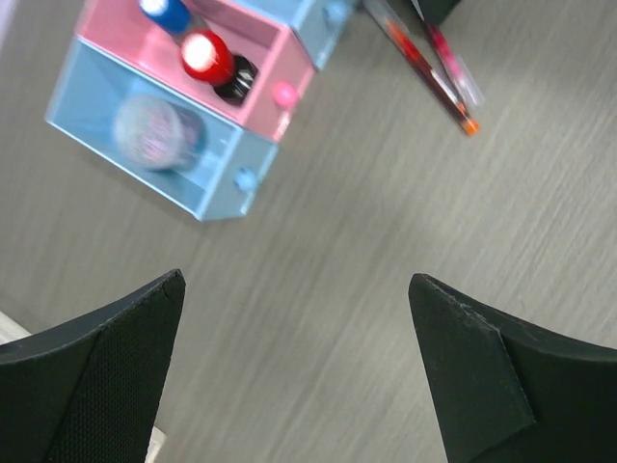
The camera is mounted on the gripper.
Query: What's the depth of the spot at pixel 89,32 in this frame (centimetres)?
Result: 30.5 cm
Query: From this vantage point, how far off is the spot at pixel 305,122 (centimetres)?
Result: 33.2 cm
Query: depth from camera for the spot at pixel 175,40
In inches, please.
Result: 13.2 in
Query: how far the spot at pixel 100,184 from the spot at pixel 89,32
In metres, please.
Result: 0.143 m
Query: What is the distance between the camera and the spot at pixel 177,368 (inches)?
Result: 14.6 in
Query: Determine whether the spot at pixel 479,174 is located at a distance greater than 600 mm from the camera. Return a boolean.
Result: False
